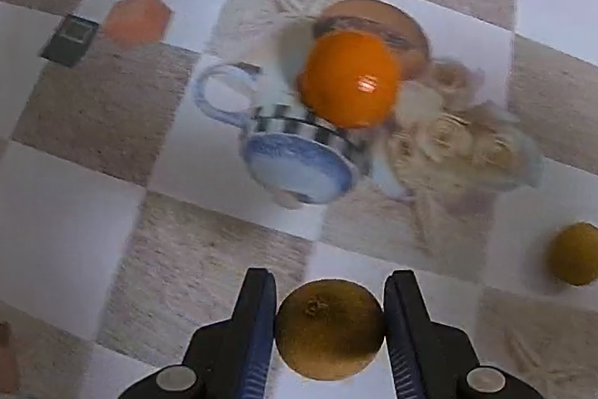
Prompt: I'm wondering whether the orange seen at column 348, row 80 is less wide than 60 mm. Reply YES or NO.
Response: YES

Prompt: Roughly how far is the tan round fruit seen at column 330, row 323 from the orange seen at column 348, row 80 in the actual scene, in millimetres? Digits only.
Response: 91

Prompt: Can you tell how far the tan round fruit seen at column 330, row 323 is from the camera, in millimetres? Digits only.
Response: 109

